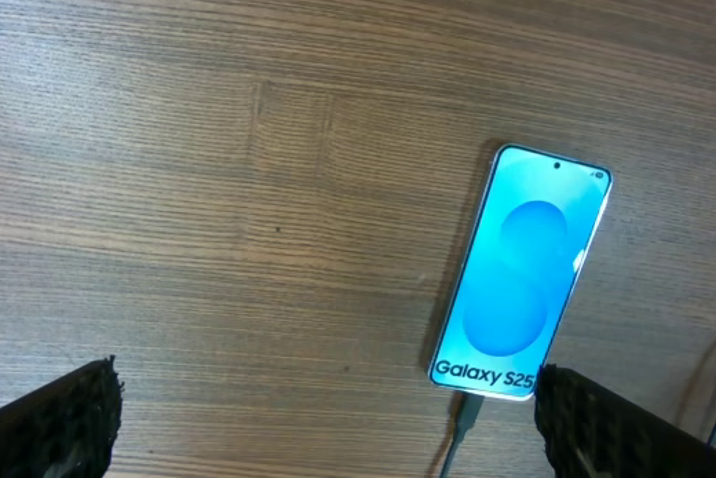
<question>What's the depth to the phone at (545, 194) (meters)?</question>
<answer>I'd say 0.244 m.</answer>
<question>wondering how long the phone at (545, 194) is
Report lengths in meters.</question>
<answer>Around 0.144 m long.</answer>
